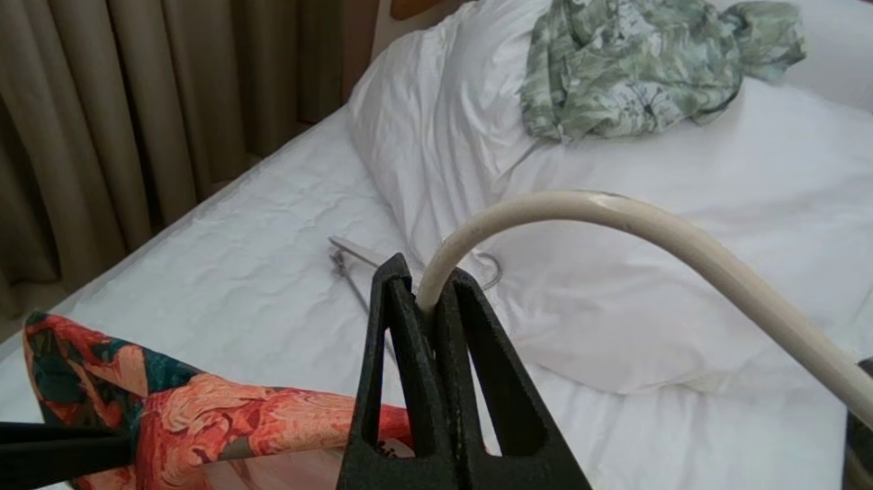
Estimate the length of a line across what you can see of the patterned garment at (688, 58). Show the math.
Physical size ≈ 42.6 cm
Endpoints: (527, 58), (804, 58)
Size in pixels = 804 − 527 = 277 px
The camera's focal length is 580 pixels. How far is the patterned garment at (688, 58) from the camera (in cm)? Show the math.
Distance from the camera = focal length × physical size ÷ size in pixels = 580 × 42.6 ÷ 277 = 89.2 cm
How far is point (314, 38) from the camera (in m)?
1.840
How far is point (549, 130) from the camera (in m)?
0.875
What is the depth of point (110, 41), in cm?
138.4
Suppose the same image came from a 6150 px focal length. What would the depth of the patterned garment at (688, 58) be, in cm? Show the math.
Distance from the camera = focal length × physical size ÷ size in pixels = 6150 × 42.6 ÷ 277 = 945.8 cm
